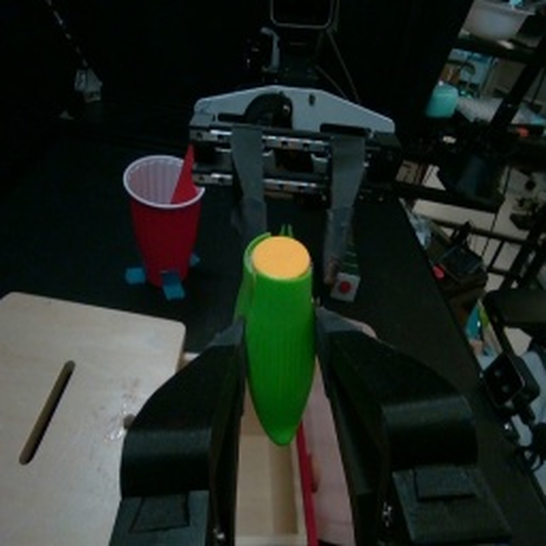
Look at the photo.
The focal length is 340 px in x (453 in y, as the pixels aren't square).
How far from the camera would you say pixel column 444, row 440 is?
Close to 71 mm.
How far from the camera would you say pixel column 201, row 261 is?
Close to 445 mm.
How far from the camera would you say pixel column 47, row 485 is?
Close to 172 mm.
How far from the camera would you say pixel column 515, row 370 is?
Close to 373 mm.
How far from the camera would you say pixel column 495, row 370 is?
Close to 394 mm.
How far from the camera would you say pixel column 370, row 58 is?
Close to 695 mm.
